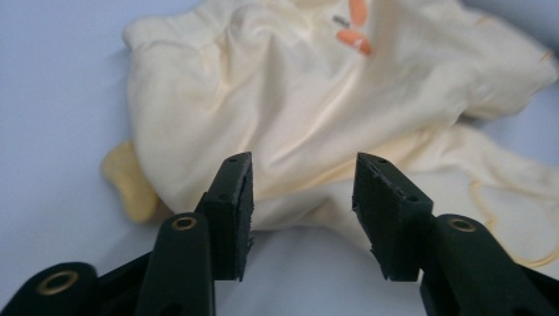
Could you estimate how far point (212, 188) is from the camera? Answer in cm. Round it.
The estimated depth of point (212, 188) from the camera is 8 cm.
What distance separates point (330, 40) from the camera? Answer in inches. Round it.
The range from the camera to point (330, 40) is 9 in.
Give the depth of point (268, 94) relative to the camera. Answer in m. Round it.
The range from the camera to point (268, 94) is 0.18 m.
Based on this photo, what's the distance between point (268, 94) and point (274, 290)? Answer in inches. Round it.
A string stretched from point (268, 94) to point (274, 290) would measure 4 in.
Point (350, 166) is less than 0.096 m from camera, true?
no
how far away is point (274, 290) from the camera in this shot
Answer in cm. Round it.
The depth of point (274, 290) is 14 cm.
